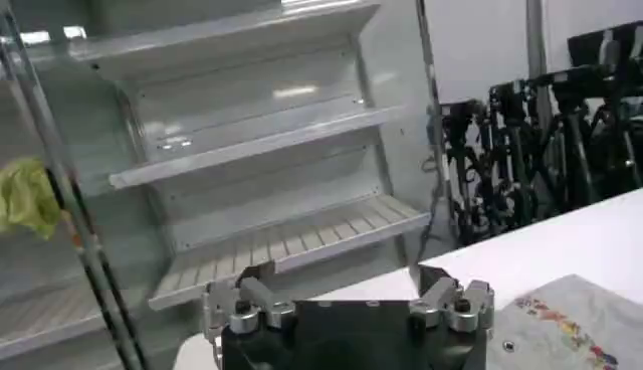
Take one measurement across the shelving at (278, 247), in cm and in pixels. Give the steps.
Physical span ≈ 88.0 cm
Opposite edges: (160, 283), (410, 207)
Span in the image = √((410 - 160)² + (283 - 207)²) = 261 px
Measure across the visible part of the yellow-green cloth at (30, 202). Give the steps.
Physical span ≈ 17.4 cm
Opposite edges: (30, 158), (30, 227)
Span in the image = 227 - 158 = 69 px
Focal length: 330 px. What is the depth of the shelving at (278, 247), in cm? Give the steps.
Distance = focal length × physical span / span in the image = 330 × 88.0 / 261 = 111.3 cm
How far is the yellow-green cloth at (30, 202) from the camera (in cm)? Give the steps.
Distance = focal length × physical span / span in the image = 330 × 17.4 / 69 = 83.2 cm
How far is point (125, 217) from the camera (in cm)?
99.4
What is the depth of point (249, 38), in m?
1.049
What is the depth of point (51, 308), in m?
1.042
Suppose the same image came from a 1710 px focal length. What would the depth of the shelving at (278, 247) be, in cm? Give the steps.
Distance = focal length × physical span / span in the image = 1710 × 88.0 / 261 = 576.6 cm
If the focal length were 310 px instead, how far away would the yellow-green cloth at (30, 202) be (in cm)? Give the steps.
Distance = focal length × physical span / span in the image = 310 × 17.4 / 69 = 78.2 cm
